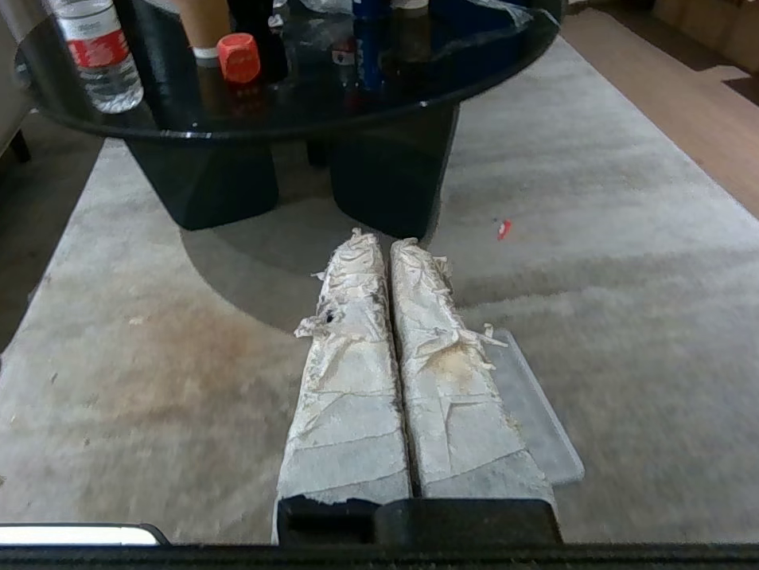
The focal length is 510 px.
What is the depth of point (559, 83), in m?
1.571
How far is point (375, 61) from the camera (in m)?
0.729
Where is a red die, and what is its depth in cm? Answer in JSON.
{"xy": [238, 57], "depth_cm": 67.9}
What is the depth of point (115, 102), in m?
0.660
